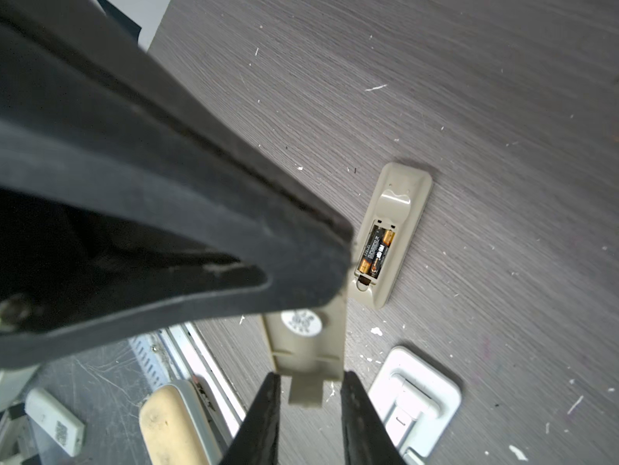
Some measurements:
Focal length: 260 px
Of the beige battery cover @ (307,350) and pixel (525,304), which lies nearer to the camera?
beige battery cover @ (307,350)

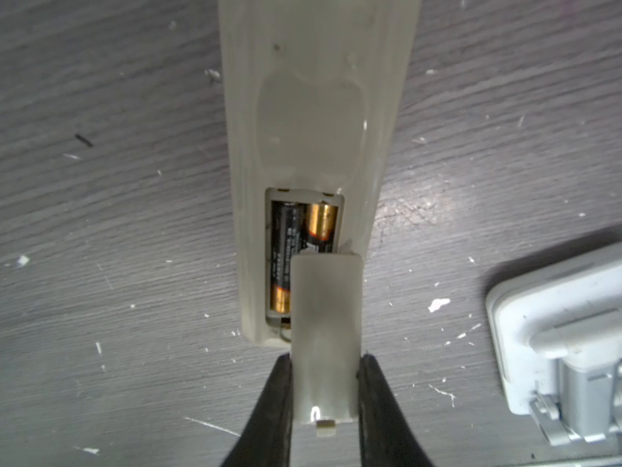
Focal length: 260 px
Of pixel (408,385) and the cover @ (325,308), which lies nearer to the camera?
cover @ (325,308)

